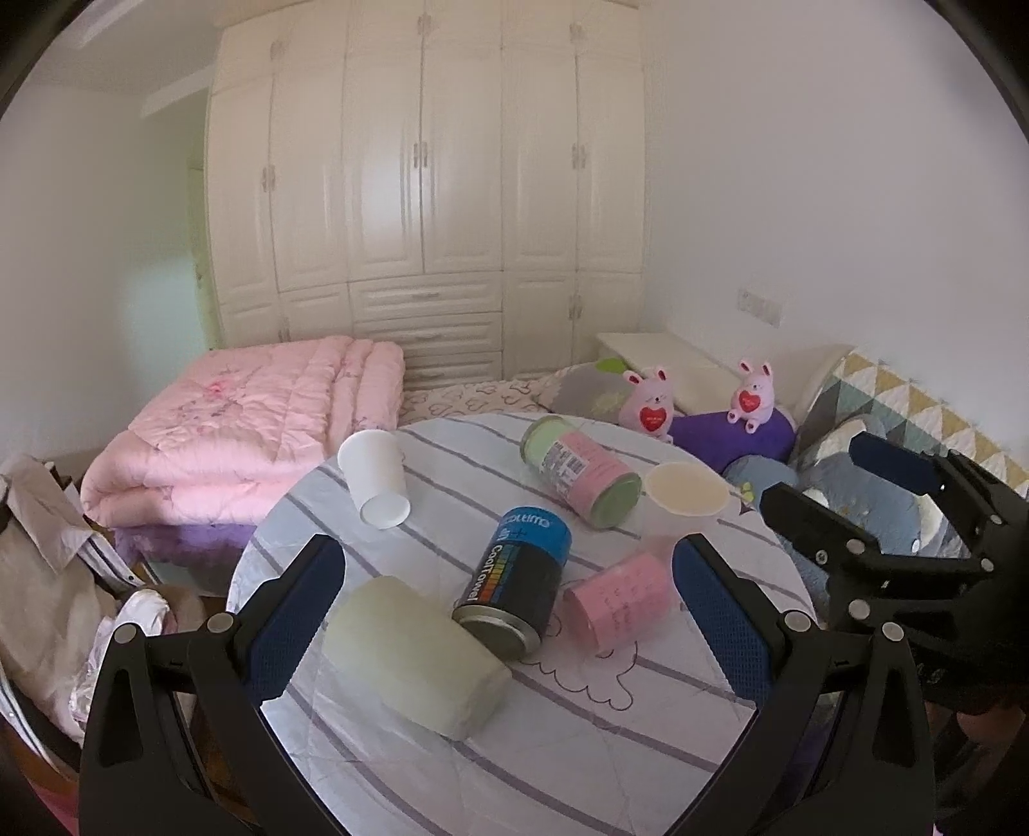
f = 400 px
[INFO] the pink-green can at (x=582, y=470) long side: 141 mm
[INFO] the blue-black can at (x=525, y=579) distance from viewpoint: 252 mm
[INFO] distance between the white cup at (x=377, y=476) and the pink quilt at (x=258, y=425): 732 mm
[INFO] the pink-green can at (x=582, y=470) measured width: 67 mm
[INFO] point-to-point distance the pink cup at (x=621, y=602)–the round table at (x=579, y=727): 93 mm
